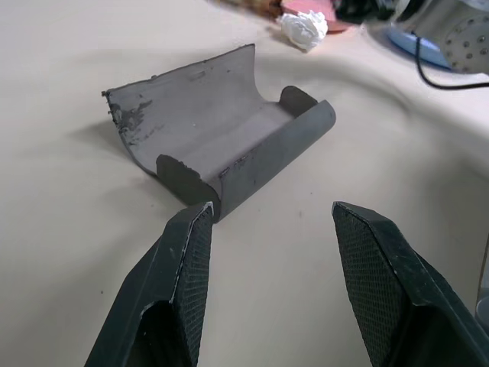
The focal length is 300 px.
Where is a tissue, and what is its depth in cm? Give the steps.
Pixel: (306, 30)
Edges: (289, 38), (322, 14)
Size in the image = sqrt((322 - 289)**2 + (38 - 14)**2) = 41 px
Actual size ~ 5.4 cm
Distance from the camera = focal length * actual size / size in the image = 300 * 5.4 / 41 = 39.5 cm
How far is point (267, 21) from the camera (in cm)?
46.4
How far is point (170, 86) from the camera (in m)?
0.217
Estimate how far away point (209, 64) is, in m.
0.236
